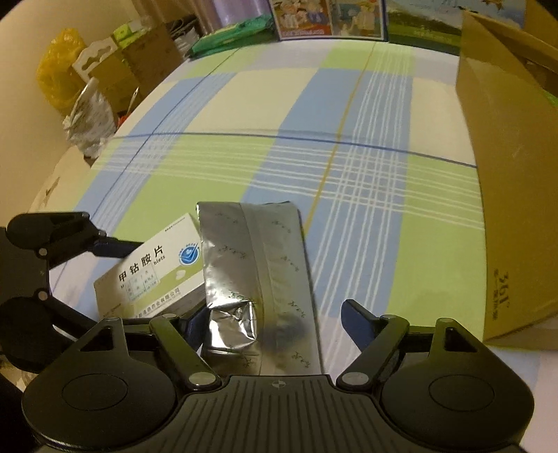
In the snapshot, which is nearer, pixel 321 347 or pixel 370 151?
pixel 321 347

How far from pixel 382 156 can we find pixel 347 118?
0.071 meters

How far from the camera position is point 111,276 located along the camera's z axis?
0.201 metres

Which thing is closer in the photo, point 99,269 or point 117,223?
point 99,269

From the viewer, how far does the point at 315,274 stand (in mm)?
191

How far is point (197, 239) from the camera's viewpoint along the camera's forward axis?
198 millimetres

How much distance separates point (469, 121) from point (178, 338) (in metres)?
0.332

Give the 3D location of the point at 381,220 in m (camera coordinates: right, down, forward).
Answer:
(0.084, -0.017, 0.201)

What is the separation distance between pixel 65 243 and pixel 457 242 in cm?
30.9

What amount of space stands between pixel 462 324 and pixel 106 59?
1352 millimetres

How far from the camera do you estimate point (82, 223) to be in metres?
0.180

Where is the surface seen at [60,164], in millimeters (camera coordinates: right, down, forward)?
(-1332, -465, 1133)

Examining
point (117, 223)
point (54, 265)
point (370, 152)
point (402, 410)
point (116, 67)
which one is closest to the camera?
point (402, 410)

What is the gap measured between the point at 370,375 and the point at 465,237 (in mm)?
179

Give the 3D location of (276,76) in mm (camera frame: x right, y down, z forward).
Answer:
(-2, -257, 351)

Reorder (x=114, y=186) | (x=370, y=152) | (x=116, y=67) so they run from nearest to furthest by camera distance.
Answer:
(x=370, y=152) < (x=114, y=186) < (x=116, y=67)

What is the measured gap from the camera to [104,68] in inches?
30.43

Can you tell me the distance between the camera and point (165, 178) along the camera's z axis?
0.291m

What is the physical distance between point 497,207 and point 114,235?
15.02 inches

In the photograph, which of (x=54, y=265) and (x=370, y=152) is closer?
(x=54, y=265)

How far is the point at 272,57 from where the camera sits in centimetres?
39.5

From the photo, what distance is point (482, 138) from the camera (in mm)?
177

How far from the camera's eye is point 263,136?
0.932 ft
